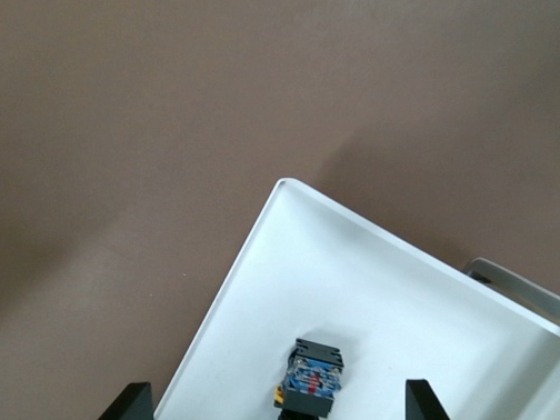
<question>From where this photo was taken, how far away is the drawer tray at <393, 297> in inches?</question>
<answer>11.5 in</answer>
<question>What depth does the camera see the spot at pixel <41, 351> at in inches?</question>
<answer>15.5 in</answer>
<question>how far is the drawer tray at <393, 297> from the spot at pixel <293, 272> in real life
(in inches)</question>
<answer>2.8 in</answer>
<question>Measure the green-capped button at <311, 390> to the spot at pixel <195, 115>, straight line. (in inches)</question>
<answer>9.1 in</answer>
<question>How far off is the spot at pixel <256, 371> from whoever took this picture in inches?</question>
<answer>11.9 in</answer>
